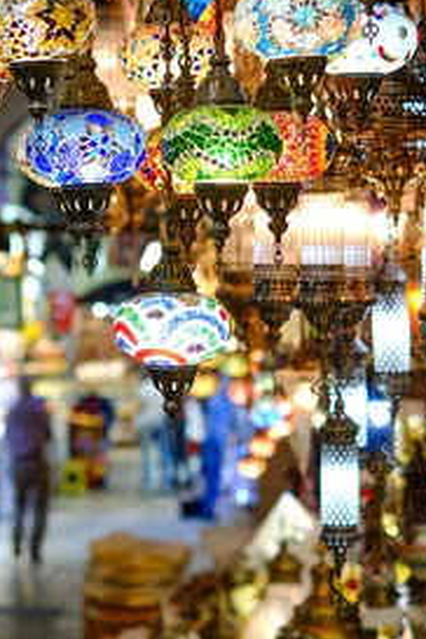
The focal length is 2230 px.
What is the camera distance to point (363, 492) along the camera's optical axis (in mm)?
7243

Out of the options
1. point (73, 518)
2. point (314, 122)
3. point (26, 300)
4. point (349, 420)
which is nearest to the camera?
point (314, 122)

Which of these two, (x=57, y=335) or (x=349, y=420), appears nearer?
(x=349, y=420)

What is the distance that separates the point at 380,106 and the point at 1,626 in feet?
30.7

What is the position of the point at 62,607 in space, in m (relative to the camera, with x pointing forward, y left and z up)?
(14.35, 0.97, -1.85)

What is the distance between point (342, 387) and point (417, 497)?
1.42 metres

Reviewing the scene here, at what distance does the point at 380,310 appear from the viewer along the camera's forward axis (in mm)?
5652

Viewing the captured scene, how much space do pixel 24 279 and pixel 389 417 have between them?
22.5m

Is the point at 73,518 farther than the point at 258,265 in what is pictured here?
Yes

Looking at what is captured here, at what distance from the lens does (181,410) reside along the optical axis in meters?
4.02

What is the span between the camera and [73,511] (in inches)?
817

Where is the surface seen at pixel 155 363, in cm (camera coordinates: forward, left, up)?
(399, 10, -8)

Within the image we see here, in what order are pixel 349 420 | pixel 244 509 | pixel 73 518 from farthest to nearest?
1. pixel 73 518
2. pixel 244 509
3. pixel 349 420

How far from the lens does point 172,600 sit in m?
10.5

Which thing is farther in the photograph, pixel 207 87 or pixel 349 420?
pixel 349 420

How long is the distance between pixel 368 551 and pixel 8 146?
1808 centimetres

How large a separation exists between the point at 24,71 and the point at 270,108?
1.87 feet

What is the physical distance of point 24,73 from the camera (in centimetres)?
376

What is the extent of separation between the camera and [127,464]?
85.6 ft

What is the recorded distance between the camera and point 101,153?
378 centimetres

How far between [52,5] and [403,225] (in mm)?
2900

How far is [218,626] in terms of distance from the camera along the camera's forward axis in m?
9.28

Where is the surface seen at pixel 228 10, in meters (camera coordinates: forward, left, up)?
(5.66, -0.04, 0.78)
